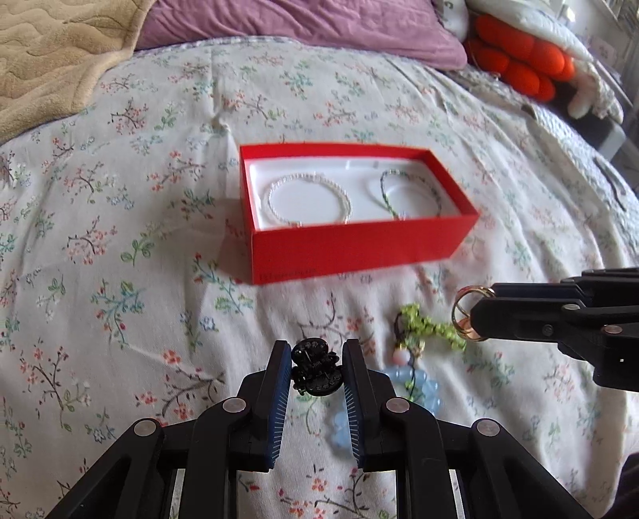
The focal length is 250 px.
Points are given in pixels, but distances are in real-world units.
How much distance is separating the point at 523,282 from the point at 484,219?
0.084 meters

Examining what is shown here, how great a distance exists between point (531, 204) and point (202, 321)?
435 mm

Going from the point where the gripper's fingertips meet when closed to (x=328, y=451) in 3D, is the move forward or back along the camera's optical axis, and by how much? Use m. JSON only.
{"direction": "forward", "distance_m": 0.023}

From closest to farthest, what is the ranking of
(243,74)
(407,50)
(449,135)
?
(243,74)
(449,135)
(407,50)

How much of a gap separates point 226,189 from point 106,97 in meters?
0.278

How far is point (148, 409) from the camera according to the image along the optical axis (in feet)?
0.464

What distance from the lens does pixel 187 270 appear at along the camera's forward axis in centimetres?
19.6

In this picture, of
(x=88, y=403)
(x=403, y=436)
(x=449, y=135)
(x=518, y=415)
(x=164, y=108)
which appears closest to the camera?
(x=403, y=436)

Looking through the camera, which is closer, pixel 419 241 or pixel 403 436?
pixel 403 436

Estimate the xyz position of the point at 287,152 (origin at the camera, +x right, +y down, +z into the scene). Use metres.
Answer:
(-0.027, -0.095, 0.227)

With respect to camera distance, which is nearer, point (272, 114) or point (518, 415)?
point (518, 415)

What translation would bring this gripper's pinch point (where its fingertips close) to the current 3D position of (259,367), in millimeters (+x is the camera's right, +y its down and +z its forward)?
(-39, 29, 46)

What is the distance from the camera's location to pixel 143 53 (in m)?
0.383

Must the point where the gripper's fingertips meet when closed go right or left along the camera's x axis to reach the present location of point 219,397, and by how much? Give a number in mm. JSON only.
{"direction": "left", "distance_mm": 61}

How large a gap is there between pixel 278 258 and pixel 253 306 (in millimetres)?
39

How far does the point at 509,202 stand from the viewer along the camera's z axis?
32.6 cm

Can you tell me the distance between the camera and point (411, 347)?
0.203 meters

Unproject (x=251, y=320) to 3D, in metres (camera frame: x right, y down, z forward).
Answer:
(-0.047, 0.035, 0.193)

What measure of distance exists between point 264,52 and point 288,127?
0.192 metres

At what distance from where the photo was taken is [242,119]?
311 millimetres

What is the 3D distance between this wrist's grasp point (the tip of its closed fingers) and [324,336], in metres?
0.067

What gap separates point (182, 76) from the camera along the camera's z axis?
1.027ft

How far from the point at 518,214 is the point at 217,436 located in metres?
0.402

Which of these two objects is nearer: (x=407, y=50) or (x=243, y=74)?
(x=243, y=74)

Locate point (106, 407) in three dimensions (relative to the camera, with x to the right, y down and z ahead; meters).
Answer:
(-0.136, 0.089, 0.133)

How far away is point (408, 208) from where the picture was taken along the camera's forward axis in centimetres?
23.7

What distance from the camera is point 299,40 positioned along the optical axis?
0.485 metres
